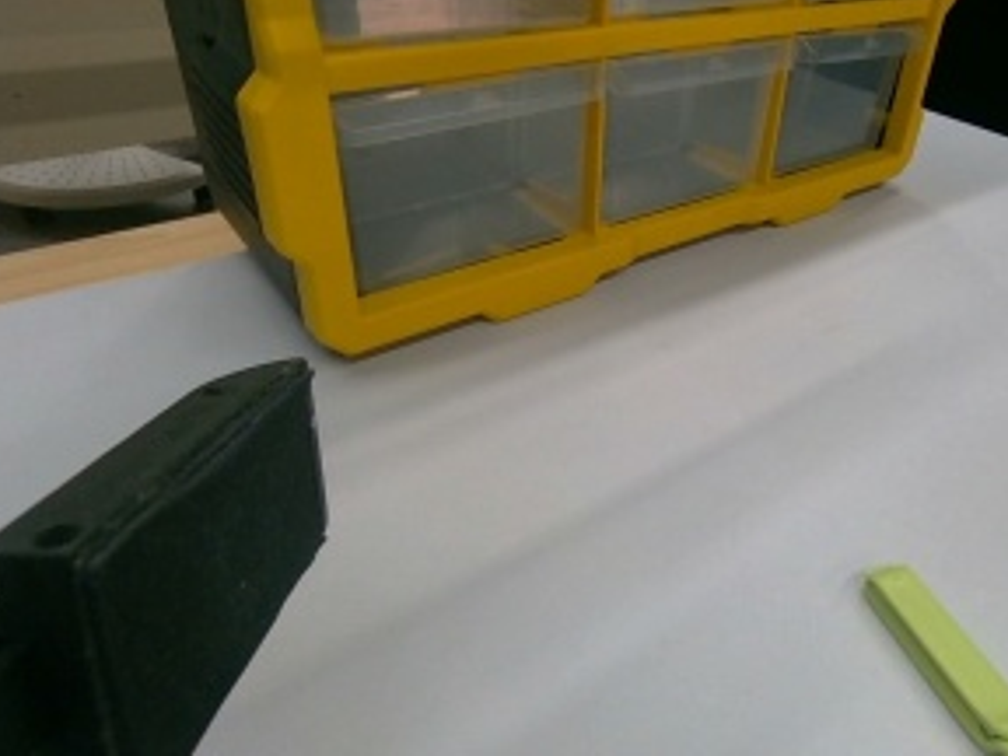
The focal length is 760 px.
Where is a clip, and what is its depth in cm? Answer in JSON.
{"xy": [957, 659], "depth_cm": 20.3}
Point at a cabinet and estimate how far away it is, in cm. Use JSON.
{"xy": [397, 288], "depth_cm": 31.4}
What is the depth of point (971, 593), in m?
0.235
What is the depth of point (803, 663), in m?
0.211
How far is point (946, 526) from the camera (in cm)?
25.7
